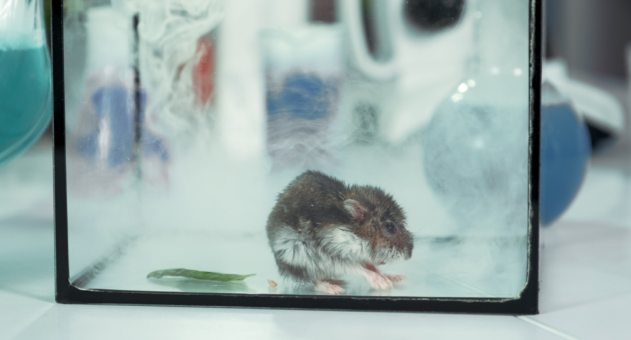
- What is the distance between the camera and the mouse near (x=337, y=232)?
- 42.5 centimeters
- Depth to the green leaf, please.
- 43.9 centimeters
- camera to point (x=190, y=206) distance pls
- 43.8 centimeters
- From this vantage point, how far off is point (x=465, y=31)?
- 43.0 centimeters
